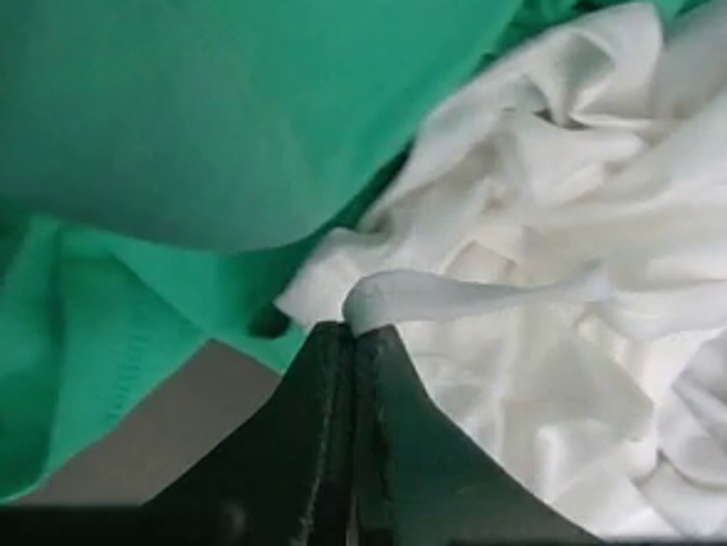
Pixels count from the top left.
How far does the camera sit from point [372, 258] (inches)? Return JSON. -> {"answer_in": 8.2}
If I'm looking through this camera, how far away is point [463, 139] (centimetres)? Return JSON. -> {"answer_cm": 21.0}
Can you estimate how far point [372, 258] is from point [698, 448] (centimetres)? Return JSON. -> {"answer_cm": 12.5}
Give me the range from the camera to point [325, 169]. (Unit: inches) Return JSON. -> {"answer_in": 7.0}
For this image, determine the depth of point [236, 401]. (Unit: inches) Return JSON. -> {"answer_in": 9.5}
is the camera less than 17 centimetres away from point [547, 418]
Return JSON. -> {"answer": false}
